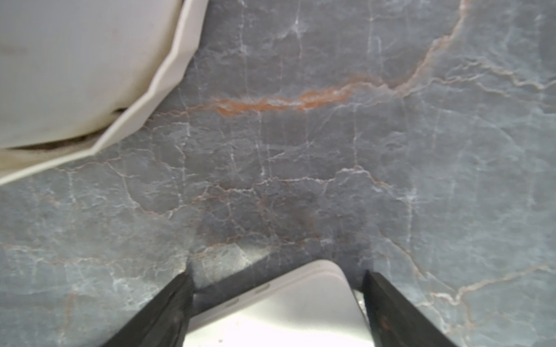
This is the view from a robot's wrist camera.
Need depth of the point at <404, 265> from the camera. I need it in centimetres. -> Depth: 9.7 centimetres.
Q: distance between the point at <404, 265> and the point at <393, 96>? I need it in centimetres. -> ~7.0 centimetres
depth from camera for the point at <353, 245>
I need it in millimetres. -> Roughly 95 millimetres.
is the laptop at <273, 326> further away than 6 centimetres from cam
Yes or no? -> Yes
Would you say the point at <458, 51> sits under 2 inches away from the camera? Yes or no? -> No
